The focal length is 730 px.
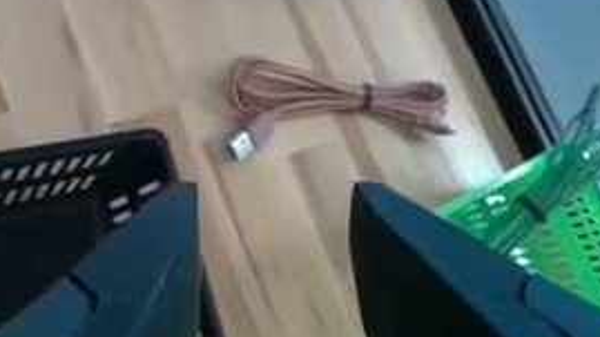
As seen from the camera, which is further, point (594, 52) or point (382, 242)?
point (594, 52)

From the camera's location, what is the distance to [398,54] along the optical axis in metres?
0.48

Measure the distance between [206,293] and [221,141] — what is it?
0.358 ft

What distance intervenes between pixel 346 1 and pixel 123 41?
0.536 ft

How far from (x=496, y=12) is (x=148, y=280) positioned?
1.616ft

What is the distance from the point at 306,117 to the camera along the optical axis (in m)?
0.42

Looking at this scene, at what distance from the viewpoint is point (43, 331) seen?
63 mm

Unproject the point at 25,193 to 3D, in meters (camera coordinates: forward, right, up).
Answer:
(0.288, -0.112, -0.010)

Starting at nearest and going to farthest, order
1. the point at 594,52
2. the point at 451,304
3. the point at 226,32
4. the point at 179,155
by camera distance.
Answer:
1. the point at 451,304
2. the point at 179,155
3. the point at 226,32
4. the point at 594,52

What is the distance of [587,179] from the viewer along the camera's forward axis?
0.44m

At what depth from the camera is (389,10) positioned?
0.48 meters

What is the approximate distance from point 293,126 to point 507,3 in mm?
1867

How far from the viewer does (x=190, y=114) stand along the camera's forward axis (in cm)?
37.2

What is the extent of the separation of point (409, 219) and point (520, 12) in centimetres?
219.0

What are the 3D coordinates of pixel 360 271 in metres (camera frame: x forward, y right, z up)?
(0.104, 0.008, -0.014)

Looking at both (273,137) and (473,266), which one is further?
(273,137)

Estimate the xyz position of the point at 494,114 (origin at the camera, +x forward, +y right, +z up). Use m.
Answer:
(0.514, 0.132, 0.038)

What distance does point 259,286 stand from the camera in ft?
1.22

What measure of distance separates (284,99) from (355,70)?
67mm

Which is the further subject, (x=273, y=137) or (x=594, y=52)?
(x=594, y=52)

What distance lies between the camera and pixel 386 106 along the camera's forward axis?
0.45m

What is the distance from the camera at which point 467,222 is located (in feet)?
1.33

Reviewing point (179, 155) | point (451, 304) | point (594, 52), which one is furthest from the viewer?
point (594, 52)
